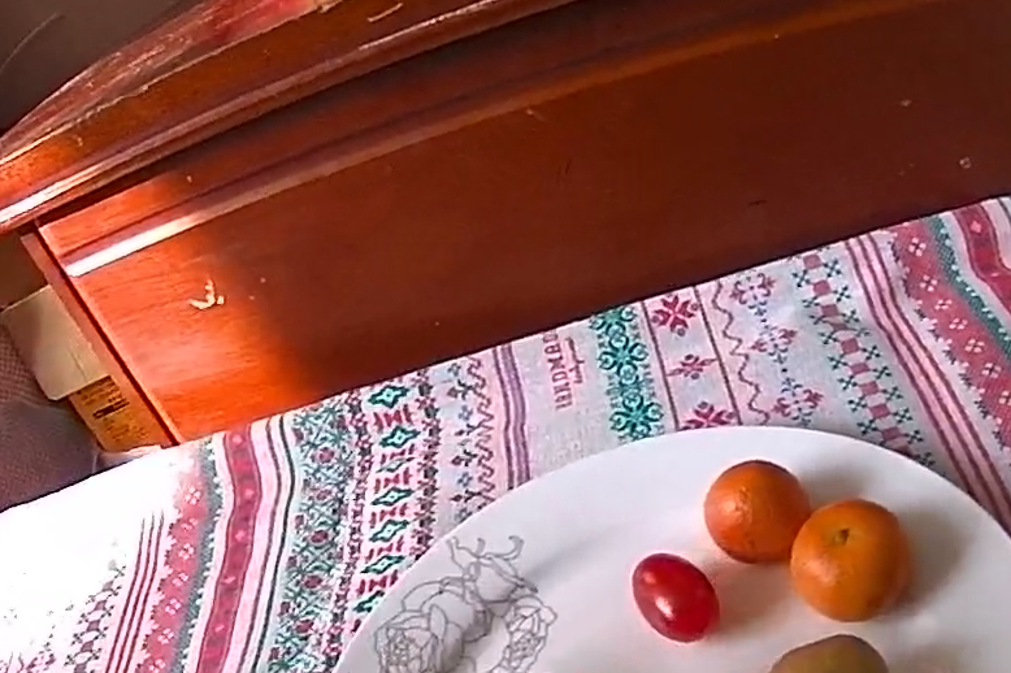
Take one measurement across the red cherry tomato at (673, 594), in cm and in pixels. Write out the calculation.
Physical span: about 2.7 cm
Endpoints: (648, 556), (702, 637)
Span in pixels = sqrt((702 - 648)^2 + (637 - 556)^2) = 97 px
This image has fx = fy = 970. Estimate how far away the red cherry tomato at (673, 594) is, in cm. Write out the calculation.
Distance from the camera = focal length * physical span / span in pixels = 970 * 2.7 / 97 = 27.0 cm
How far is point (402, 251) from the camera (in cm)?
37.7
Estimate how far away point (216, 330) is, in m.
0.413
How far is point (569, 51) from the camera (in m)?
0.313
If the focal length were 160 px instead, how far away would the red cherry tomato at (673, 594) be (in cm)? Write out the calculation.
Distance from the camera = focal length * physical span / span in pixels = 160 * 2.7 / 97 = 4.5 cm
